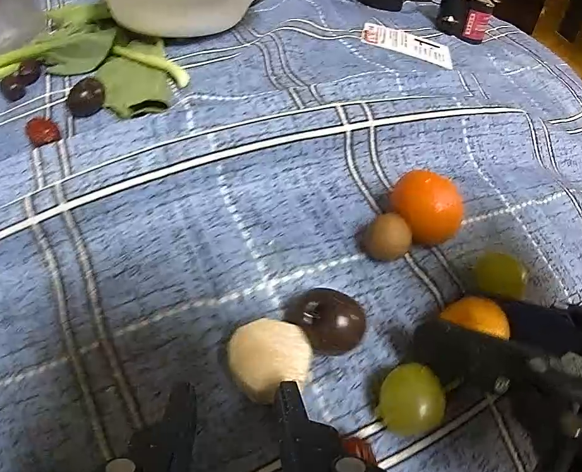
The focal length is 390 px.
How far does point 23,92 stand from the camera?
23.1cm

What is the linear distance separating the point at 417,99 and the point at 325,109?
6.4cm

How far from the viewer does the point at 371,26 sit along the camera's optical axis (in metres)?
0.335

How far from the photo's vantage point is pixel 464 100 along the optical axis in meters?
0.227

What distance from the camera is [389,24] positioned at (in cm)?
34.6

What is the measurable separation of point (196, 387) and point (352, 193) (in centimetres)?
12.2

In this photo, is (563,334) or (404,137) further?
(404,137)

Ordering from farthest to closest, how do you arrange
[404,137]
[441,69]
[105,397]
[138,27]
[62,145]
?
[441,69], [138,27], [404,137], [62,145], [105,397]

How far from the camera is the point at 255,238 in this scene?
0.170m

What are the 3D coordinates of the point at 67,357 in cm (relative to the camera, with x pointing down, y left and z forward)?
(4.7, 8.8, 13.0)

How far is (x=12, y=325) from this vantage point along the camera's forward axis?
0.133 metres

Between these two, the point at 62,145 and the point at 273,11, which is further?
the point at 273,11

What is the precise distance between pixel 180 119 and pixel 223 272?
3.85 inches

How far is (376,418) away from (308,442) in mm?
60

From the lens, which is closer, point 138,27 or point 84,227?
point 84,227

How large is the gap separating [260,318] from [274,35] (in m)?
0.245

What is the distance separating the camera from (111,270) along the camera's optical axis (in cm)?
15.5

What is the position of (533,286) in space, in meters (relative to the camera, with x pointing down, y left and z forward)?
(0.022, -0.131, 0.178)

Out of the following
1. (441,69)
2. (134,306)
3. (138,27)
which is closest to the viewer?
(134,306)

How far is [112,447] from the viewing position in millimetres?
113

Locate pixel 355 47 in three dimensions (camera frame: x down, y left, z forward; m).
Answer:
(-0.159, -0.058, 0.298)

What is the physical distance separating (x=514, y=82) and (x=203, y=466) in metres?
0.404

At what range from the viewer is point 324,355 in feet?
0.476
